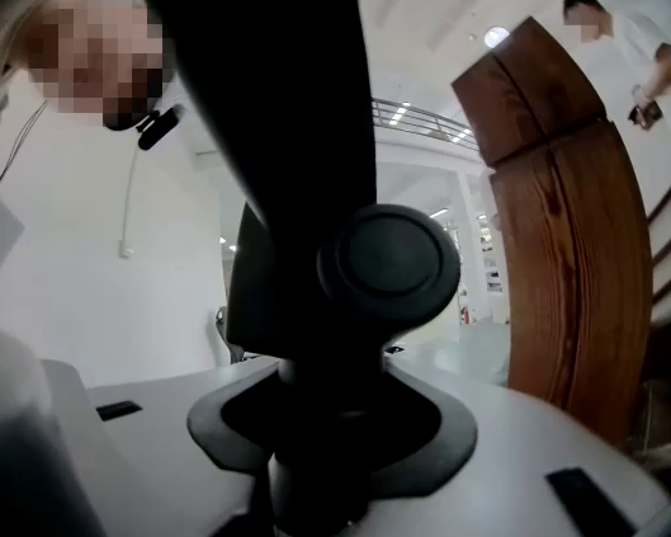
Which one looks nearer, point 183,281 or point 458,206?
point 183,281

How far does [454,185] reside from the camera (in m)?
2.637

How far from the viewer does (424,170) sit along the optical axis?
247.9 centimetres

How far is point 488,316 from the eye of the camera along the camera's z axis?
8.030 feet

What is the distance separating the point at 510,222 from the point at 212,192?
337.6 cm

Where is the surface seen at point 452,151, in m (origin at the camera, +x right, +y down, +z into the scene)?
(1.814, -1.803, 2.401)

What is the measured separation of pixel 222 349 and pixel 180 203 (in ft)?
5.961

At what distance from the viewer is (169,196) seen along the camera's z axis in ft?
4.287

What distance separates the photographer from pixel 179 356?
1213 millimetres

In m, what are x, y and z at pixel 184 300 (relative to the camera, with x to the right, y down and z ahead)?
(-1.385, 0.301, 1.491)

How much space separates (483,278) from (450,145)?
2.136 meters

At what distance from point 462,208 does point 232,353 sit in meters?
3.721

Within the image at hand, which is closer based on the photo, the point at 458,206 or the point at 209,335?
the point at 209,335

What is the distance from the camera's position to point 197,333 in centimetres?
162.2

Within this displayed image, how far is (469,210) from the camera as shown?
2.511m

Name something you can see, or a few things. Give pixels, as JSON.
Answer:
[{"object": "round joint", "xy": [387, 263]}]

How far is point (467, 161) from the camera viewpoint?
2.522m
